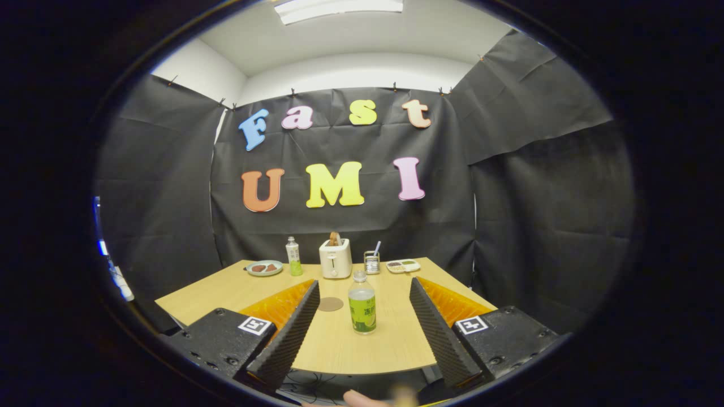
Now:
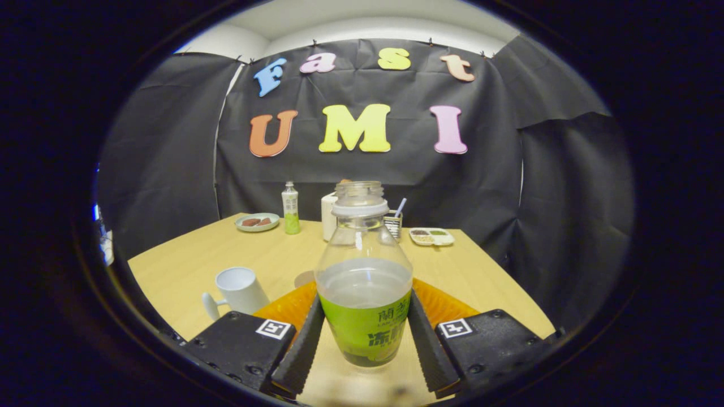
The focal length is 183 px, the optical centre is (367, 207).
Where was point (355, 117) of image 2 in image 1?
[333, 176]
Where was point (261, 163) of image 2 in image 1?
[256, 217]
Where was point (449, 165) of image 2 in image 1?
[412, 208]
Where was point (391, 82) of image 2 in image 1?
[361, 138]
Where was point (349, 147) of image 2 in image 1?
[331, 202]
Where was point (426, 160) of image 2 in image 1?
[393, 207]
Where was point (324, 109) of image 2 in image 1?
[307, 168]
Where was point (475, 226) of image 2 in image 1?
[440, 253]
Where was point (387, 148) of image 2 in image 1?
[361, 201]
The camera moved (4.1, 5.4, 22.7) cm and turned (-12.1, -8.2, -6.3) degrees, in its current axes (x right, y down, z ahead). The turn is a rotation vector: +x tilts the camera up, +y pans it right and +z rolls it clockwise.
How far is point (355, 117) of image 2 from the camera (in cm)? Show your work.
In image 1: (333, 176)
Lens distortion: too large to triangulate
Depth by eye ≈ 78.3 cm
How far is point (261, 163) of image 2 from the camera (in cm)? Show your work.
In image 1: (256, 217)
Lens distortion: too large to triangulate
Depth by eye ≈ 84.9 cm
